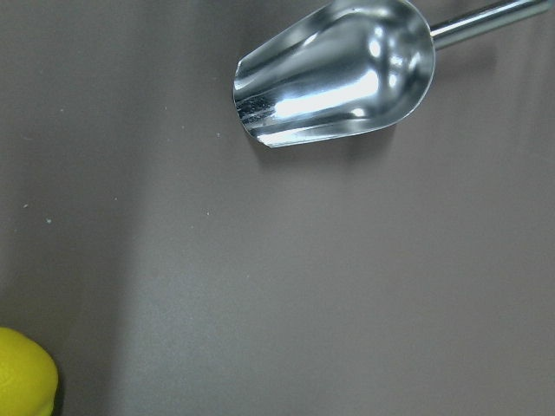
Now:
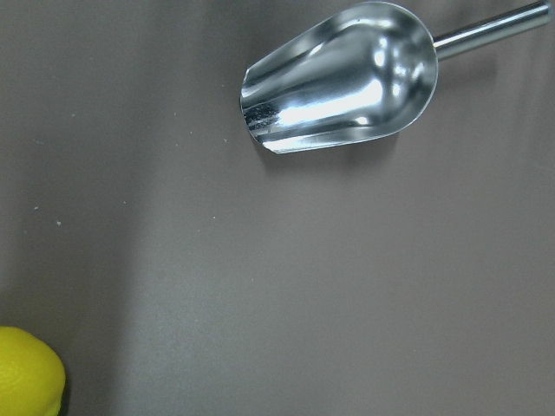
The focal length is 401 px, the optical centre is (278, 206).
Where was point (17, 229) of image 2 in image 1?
[7, 227]
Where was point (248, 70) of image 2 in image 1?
[240, 62]
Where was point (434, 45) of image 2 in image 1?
[430, 34]
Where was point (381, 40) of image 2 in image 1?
[377, 29]
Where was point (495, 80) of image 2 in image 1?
[494, 70]
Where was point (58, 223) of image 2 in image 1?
[48, 220]
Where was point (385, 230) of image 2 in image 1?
[383, 224]
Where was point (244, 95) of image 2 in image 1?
[236, 88]
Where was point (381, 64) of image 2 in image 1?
[376, 54]
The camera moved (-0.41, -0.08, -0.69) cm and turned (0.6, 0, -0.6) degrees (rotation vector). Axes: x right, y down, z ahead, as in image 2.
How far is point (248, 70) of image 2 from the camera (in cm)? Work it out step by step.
Match in image 1: (240, 62)
Lens distortion: small
With the camera's turn undone = (240, 62) rotated by (-0.6, 0, 0.6) degrees = (242, 66)
Disparity in x = 242 - 248 = -6 px, too small to triangulate
Estimated depth ~ 31.6 cm
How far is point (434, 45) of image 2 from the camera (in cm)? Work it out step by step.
Match in image 1: (430, 34)
Lens distortion: small
With the camera's turn undone = (430, 34) rotated by (-0.6, 0, 0.6) degrees = (431, 41)
Disparity in y = 41 - 45 = -4 px, too small to triangulate
Estimated depth ~ 30.4 cm
